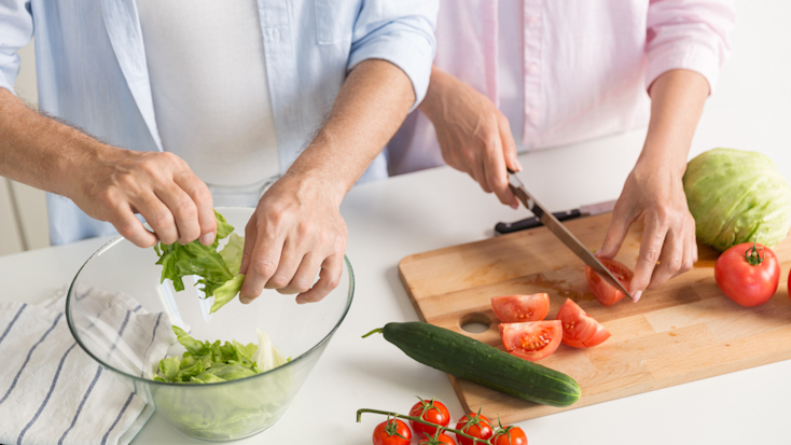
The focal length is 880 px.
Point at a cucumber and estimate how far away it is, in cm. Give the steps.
Pixel: (482, 363)
Edges: (372, 331), (579, 398)
Size in the image = sqrt((579 - 372)^2 + (398 - 331)^2) = 218 px
True size ≈ 21.3 cm
Distance from the camera = focal length * true size / size in the image = 880 * 21.3 / 218 = 86.0 cm
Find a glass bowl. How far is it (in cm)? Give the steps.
Pixel: (146, 337)
Edges: (66, 303), (311, 367)
Size in the image = sqrt((311 - 66)^2 + (367 - 303)^2) = 253 px
True size ≈ 25.2 cm
Distance from the camera = focal length * true size / size in the image = 880 * 25.2 / 253 = 87.7 cm
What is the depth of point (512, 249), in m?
1.067
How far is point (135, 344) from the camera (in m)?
0.879
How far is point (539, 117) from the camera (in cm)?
133.2
